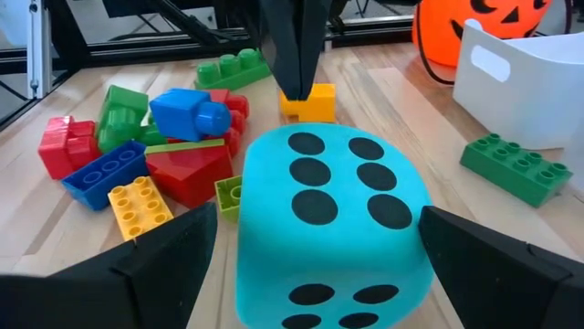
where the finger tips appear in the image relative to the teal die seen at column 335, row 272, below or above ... Above
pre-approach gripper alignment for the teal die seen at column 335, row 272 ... 0.004 m to the right / 0.012 m down
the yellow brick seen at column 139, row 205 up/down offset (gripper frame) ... 0.043 m down
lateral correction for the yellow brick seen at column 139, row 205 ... Left
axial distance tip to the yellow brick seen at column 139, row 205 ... 0.089 m
